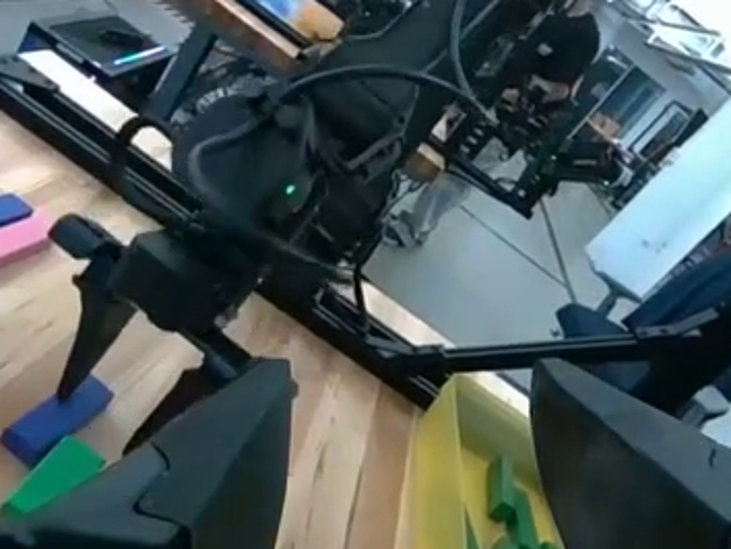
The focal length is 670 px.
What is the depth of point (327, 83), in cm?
40.5
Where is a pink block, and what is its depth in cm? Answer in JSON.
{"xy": [15, 240], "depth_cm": 50.6}
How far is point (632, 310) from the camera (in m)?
2.653
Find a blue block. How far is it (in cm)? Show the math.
Pixel: (56, 417)
Edges: (11, 453), (103, 382)
Size in pixels = √((103 - 11)² + (453 - 382)²) = 116 px
Actual size ≈ 7.6 cm
Depth = focal length · actual size / size in pixels = 670 · 7.6 / 116 = 43.9 cm
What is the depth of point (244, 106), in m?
0.353
